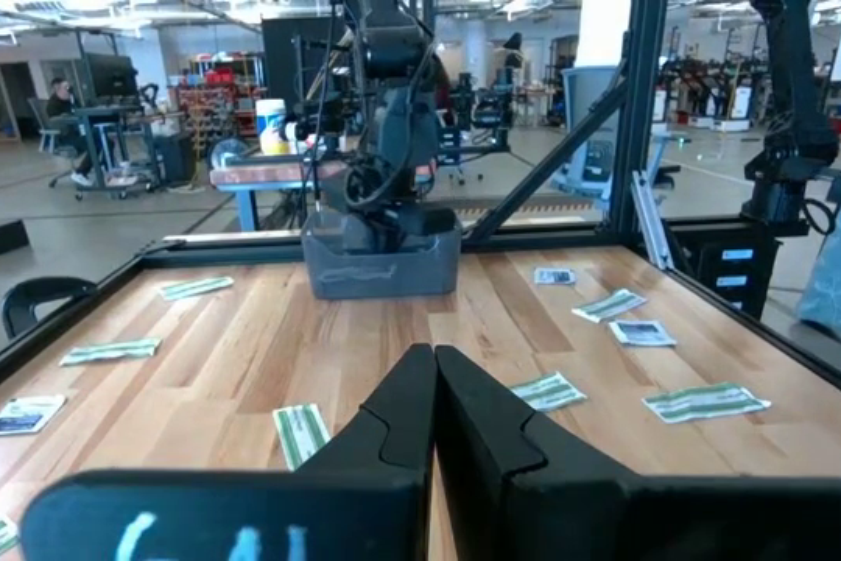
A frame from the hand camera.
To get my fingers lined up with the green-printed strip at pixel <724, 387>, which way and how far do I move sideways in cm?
right 26.5

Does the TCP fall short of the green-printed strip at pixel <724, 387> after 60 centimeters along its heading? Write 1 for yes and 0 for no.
0

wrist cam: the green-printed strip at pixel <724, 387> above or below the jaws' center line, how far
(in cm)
down 16.6

